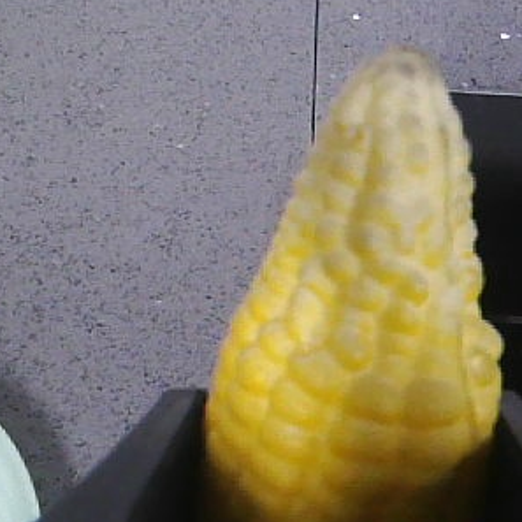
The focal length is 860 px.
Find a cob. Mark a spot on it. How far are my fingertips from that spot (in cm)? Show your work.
Where the fingertips would meet: at (344, 455), depth ≈ 12.0 cm
Cob: at (350, 419), depth ≈ 9.5 cm
Forward = object depth - fingertip depth = 9.5 - 12.0 = -2.5 cm
Right of the fingertips ≈ 0.1 cm
Down from the fingertips ≈ -1.0 cm
Distance = √(forward² + right² + down²) = √((-2.5)² + 0.1² + (-1.0)²) = 2.7 cm
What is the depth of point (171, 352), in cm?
43.4
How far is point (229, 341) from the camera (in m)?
0.11
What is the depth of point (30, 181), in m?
0.48
